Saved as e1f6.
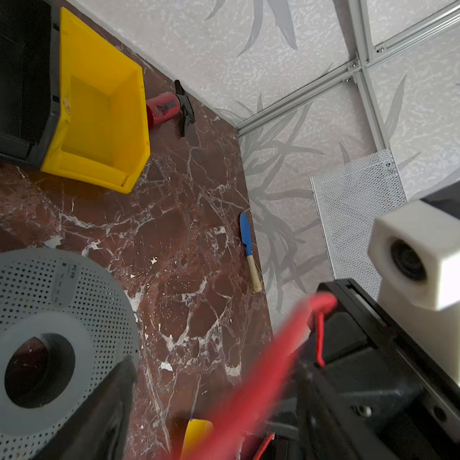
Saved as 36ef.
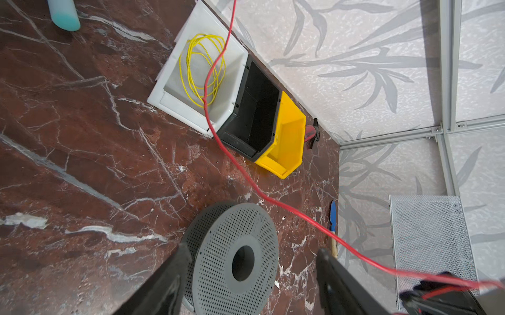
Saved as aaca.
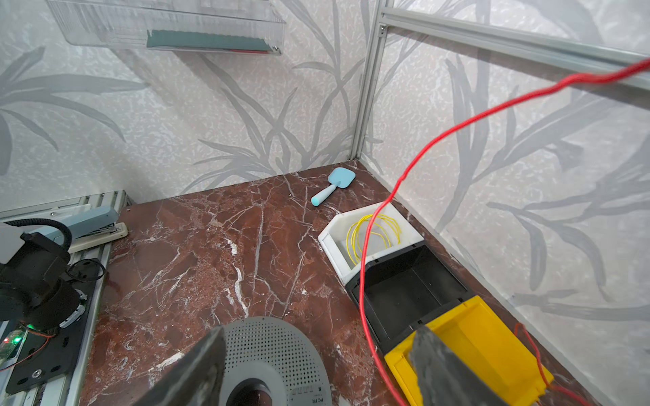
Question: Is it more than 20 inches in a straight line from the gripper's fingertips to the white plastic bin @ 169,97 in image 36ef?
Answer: No

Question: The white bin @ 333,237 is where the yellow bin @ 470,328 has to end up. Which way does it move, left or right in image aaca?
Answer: left

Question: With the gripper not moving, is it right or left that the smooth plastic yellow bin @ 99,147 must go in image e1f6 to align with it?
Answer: right

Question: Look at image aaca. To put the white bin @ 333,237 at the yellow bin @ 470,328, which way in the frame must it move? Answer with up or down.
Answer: down

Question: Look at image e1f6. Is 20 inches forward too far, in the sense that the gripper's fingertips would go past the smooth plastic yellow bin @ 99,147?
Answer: Yes

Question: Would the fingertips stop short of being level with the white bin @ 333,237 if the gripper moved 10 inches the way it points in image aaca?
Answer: Yes

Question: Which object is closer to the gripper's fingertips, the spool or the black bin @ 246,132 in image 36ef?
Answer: spool

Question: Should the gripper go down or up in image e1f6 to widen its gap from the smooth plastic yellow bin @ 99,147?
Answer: down

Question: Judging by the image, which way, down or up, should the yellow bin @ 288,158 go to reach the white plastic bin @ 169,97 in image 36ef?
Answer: up

